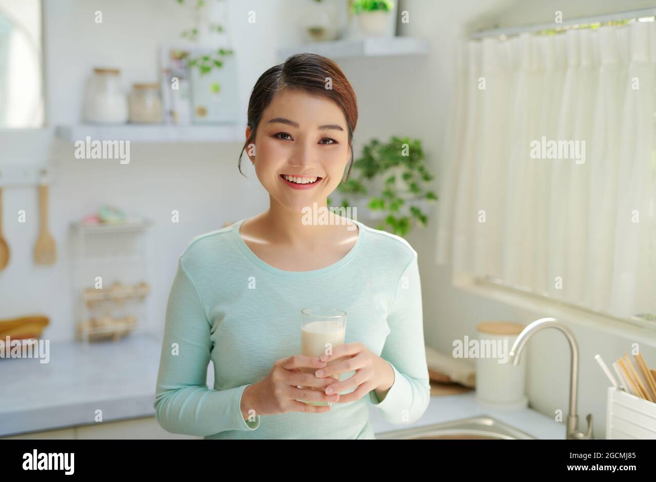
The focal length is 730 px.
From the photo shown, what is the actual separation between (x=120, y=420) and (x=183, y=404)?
45.7 inches

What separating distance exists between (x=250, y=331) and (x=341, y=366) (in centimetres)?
15

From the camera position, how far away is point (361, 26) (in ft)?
7.72

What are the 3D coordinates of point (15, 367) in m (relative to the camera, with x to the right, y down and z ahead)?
(-0.96, 0.39, 2.25)

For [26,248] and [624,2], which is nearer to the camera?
[624,2]

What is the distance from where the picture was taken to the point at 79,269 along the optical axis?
255 centimetres

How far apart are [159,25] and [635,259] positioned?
177 cm

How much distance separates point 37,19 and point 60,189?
22.6 inches

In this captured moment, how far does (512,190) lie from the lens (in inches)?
79.8

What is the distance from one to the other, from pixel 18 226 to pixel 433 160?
1410mm

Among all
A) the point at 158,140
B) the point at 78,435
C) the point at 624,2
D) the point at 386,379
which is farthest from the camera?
the point at 158,140

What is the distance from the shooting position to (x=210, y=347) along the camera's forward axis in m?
1.02

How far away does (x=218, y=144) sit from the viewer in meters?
2.74

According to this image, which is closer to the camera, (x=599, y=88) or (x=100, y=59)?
(x=599, y=88)

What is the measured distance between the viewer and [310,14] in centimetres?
258

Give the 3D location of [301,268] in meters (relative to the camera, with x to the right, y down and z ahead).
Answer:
(-0.04, 0.04, 1.01)

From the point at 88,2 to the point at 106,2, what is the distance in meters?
0.06

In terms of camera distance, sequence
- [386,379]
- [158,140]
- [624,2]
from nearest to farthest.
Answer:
[386,379], [624,2], [158,140]

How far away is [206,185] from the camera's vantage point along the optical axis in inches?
108

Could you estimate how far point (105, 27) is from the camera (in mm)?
2497

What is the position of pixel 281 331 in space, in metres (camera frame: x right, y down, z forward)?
(-0.06, 0.12, 0.98)

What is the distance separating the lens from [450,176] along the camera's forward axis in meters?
2.25
